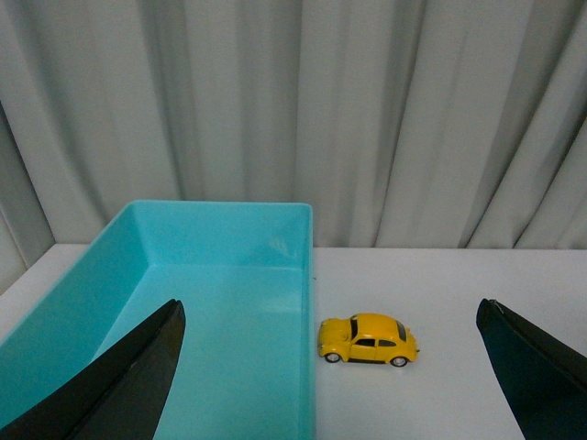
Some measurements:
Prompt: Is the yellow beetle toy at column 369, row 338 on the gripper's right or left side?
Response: right

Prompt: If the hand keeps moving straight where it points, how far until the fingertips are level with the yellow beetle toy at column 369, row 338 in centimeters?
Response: 19.1

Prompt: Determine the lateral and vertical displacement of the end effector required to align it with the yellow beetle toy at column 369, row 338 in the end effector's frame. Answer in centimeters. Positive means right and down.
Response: (7.0, 22.1)

